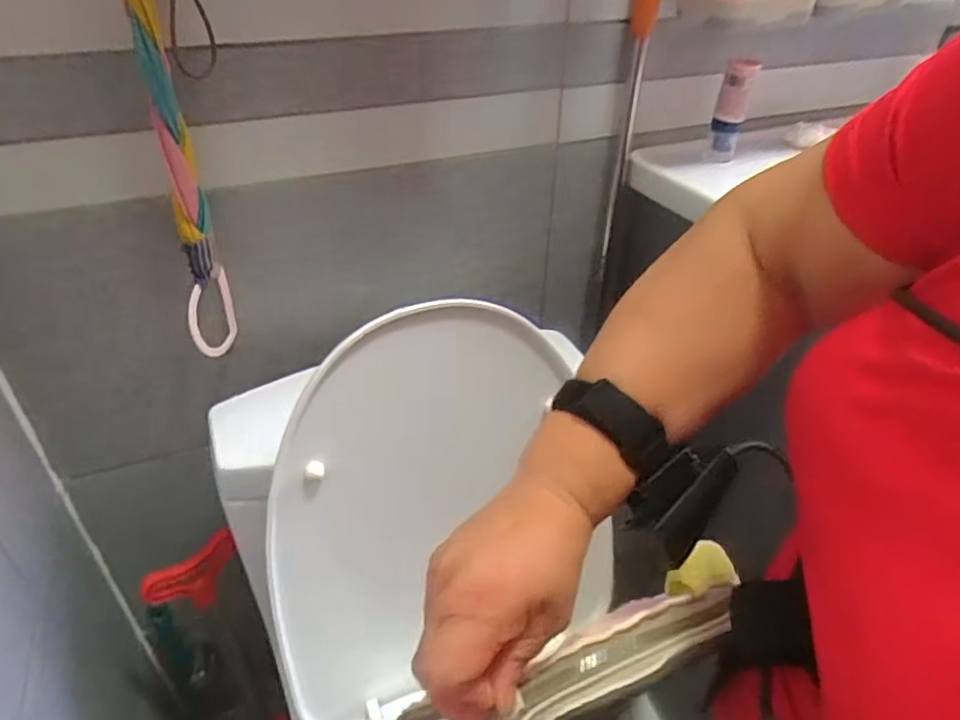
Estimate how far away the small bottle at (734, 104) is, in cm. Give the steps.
Edge pixels: (746, 59), (714, 161)
Physical size ≈ 12.2 cm
Size in pixels = √((746 - 714)² + (161 - 59)²) = 107 px
Focal length ≈ 630 px
Distance from the camera = focal length · physical size / size in pixels = 630 · 12.2 / 107 = 71.8 cm
